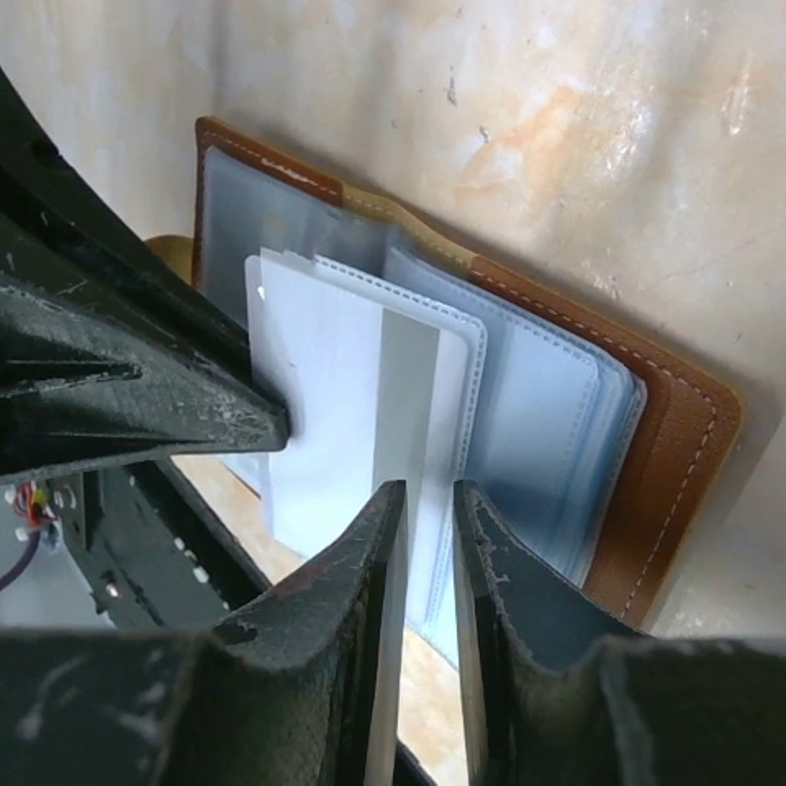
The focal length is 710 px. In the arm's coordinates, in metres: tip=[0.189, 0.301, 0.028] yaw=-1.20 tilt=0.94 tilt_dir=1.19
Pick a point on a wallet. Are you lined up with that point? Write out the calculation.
Wallet: at (272, 205)
Spot straight below the gripper: (442, 490)
Error right in the image ≈ -0.054 m
Error up in the image ≈ 0.057 m
Image right, in the arm's axes = (cos(yaw), sin(yaw)) = (cos(-1.20), sin(-1.20)) = (0.362, -0.932)
Image up, in the arm's axes = (-sin(yaw), cos(yaw)) = (0.932, 0.362)
Move = error right × image right + error up × image up = -0.054 × (0.362, -0.932) + 0.057 × (0.932, 0.362) = (0.034, 0.071) m
Goal = tip + move = (0.189, 0.301) + (0.034, 0.071) = (0.223, 0.372) m
Length of the move = √(0.034² + 0.071²) = 0.079 m
Lined up (within 0.02 m)? 0.079 ≥ 0.02, so no
